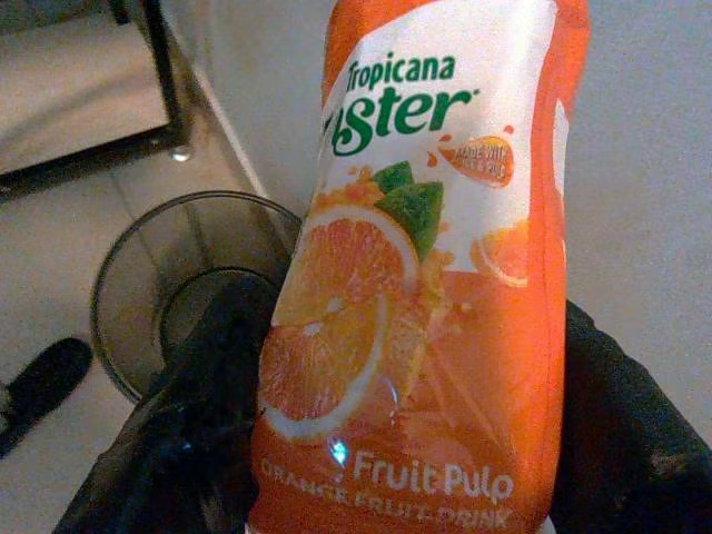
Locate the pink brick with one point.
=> can't see any pink brick
How much distance lies between the bin at (184, 284) and the point at (448, 195), point to point?
=> 63.1 centimetres
Give an estimate of the distance between the point at (474, 300) and the point at (338, 178).
=> 2.9 centimetres
